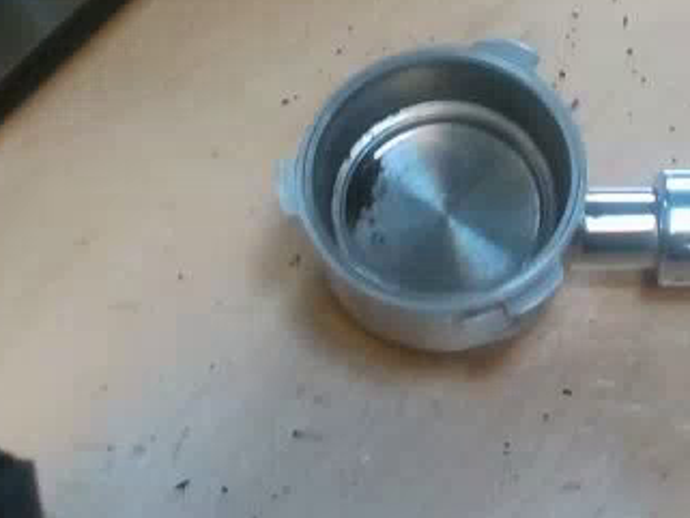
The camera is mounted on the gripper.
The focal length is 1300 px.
the point at (585, 24) ↔ the point at (362, 439) distance (centimetres): 12.5
the metal holder at (441, 200) distance to camera (centimetres): 28.0
direct distance the metal holder at (441, 200)–the point at (489, 20) (centimetres): 6.9
sensor-to-point at (489, 20) distance (centimetres): 32.7
the point at (185, 93) camera distance (centimetres): 31.7
direct distance the point at (205, 347)–the point at (185, 93) (centimetres): 6.8
